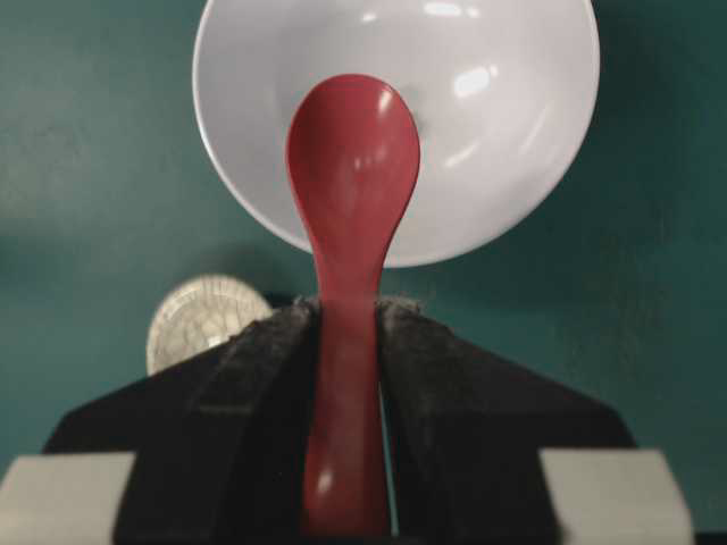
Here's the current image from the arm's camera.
Please tell me the depth of the spoon seen at (350,206) as seen from the camera. Answer in centimetres. Roughly is fine. Leave out the unit.
18
Camera-to-surface at (86,283) range? Answer in centimetres. Roughly is fine. Leave out the unit.
36
Measure the straight-line distance from the bowl seen at (500,125) to the spoon seen at (350,206). Answer in centimetres. Roughly is fine. Leave out the unit.
17
